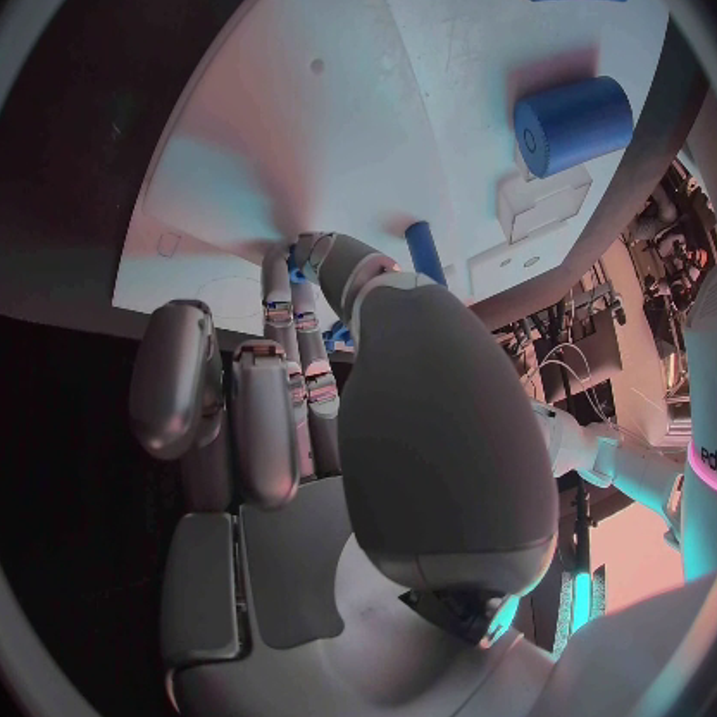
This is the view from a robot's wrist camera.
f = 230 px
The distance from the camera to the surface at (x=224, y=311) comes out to nineteen centimetres.
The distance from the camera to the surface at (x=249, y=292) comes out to seventeen centimetres.
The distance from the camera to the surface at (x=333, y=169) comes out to nine centimetres.
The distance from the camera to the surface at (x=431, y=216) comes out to fourteen centimetres.
